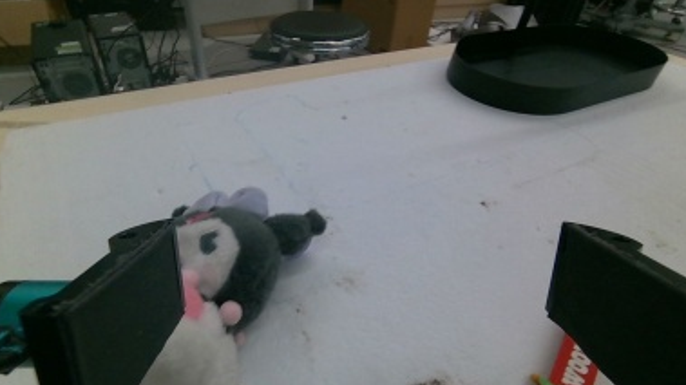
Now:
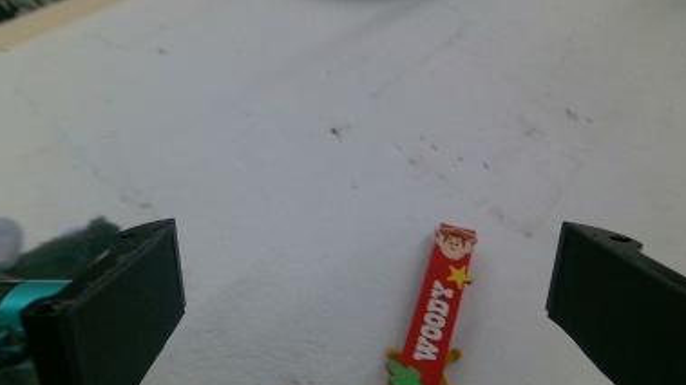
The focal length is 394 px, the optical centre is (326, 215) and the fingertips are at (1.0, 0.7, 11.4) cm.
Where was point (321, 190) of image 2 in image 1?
[472, 243]
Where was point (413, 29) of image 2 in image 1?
[551, 146]
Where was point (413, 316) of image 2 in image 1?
[558, 354]
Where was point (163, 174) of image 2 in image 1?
[343, 200]
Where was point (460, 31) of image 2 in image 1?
[593, 156]
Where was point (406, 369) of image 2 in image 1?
out of view
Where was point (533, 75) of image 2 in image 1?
[662, 202]
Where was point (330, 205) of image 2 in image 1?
[479, 255]
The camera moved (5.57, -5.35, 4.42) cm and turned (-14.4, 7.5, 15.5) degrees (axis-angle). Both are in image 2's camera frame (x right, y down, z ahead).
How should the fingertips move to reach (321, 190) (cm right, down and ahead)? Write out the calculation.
Same point in image 1: (472, 243)
Lens distortion: small
Without the rotation = (472, 243) rotated by (14.4, -7.5, -15.5) degrees = (408, 112)
Disparity in x = 408 - 321 = 87 px
Pixels from centre = 408 - 326 = 82 px
Depth = (focal length * move right - pixels from centre * move ahead) / disparity = (394 * 5.57 - 82 * 4.42) / 87 = (2194.58 - 362.44) / 87 = 1832.14 / 87 = 21.1 cm
Right of the camera = (x - centre x) * depth / focal length = (321 - 326) * 21.1 / 394 = -0.3 cm
Down from the camera = (y - centre y) * depth / focal length = (190 - 215) * 21.1 / 394 = -1.3 cm
Offset = (right, down, depth) - fingertips = (-0.3, -1.3, 21.1) - (1.0, 0.7, 11.4) = (-1.3, -2.0, 9.7) cm
If I closed now, would that point be between the fingertips? no
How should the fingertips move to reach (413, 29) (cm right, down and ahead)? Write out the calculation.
Same point in image 1: (551, 146)
Lens distortion: small
Without the rotation = (551, 146) rotated by (14.4, -7.5, -15.5) degrees = (465, -9)
Disparity in x = 465 - 413 = 52 px
Pixels from centre = 465 - 326 = 139 px
Depth = (focal length * move right - pixels from centre * move ahead) / disparity = (394 * 5.57 - 139 * 4.42) / 52 = (2194.58 - 614.38) / 52 = 1580.2 / 52 = 30.4 cm
Right of the camera = (x - centre x) * depth / focal length = (413 - 326) * 30.4 / 394 = 6.7 cm
Down from the camera = (y - centre y) * depth / focal length = (29 - 215) * 30.4 / 394 = -14.4 cm
Offset = (right, down, depth) - fingertips = (6.7, -14.4, 30.4) - (1.0, 0.7, 11.4) = (5.7, -15.1, 19.0) cm
If I closed now, would that point be between the fingertips? no
